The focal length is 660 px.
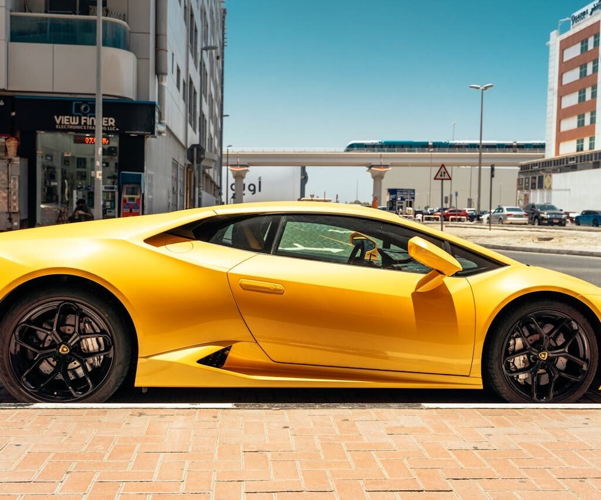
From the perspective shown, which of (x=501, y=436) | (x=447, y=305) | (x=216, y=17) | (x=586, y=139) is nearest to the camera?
(x=501, y=436)

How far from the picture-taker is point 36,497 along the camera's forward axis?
2.54m

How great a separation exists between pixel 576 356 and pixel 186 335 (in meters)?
2.35

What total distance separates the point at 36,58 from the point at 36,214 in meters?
4.66

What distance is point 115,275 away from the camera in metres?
3.80

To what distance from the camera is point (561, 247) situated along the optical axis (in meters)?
21.7

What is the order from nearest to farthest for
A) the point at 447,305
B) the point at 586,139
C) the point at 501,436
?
the point at 501,436 < the point at 447,305 < the point at 586,139

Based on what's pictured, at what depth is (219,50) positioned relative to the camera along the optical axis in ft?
205

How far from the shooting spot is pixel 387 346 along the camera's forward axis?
12.6ft

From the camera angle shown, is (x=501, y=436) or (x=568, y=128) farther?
(x=568, y=128)

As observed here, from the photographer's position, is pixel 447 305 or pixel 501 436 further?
pixel 447 305

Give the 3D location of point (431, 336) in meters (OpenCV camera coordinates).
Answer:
(0.77, 0.51, 3.86)

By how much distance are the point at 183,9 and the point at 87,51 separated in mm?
10193

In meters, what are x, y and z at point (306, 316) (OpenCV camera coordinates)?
(0.04, 0.39, 3.79)

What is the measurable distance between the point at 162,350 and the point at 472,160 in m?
79.4

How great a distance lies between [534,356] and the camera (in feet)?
13.0

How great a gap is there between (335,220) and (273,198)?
6625 centimetres

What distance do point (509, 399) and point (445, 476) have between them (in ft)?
4.36

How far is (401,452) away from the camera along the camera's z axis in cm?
307

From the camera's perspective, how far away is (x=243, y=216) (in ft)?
13.5

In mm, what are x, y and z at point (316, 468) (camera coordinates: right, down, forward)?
(68, 954, 2867)

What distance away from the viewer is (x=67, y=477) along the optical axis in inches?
108

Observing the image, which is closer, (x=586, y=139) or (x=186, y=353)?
(x=186, y=353)
